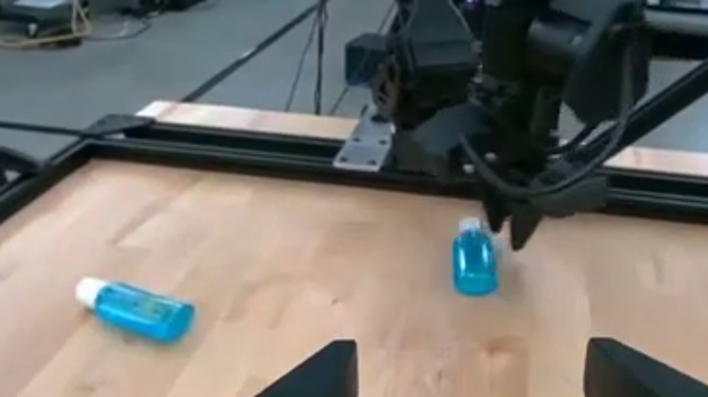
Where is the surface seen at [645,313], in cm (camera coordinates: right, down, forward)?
(23.1, 9.1, 47.1)

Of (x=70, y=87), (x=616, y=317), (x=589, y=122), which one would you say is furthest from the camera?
(x=70, y=87)

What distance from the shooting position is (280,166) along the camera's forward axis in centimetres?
68.0

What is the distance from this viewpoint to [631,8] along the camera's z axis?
1.184 ft

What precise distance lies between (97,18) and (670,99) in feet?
15.865

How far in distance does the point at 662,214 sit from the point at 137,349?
488mm

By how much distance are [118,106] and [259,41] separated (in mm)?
1248

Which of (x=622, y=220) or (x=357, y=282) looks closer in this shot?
(x=357, y=282)

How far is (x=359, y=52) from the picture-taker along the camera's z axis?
3.471 metres

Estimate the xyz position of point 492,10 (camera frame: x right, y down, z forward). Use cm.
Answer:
(9.4, -12.6, 42.4)

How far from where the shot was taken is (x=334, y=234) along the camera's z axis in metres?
0.582

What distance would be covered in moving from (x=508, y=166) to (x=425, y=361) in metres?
0.158

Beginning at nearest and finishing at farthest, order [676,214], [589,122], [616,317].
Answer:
[589,122]
[616,317]
[676,214]

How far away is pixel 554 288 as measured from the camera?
19.77 inches

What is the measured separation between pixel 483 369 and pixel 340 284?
14.5 centimetres

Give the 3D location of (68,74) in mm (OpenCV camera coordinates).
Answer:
(-1584, -685, 3700)

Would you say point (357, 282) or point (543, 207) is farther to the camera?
point (357, 282)

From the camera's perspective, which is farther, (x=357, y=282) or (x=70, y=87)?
(x=70, y=87)

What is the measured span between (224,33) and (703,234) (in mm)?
4203

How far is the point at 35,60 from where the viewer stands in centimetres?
390.9

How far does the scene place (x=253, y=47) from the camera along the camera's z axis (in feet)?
13.689

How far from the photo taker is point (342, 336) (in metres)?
0.456

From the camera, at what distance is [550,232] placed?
0.579m
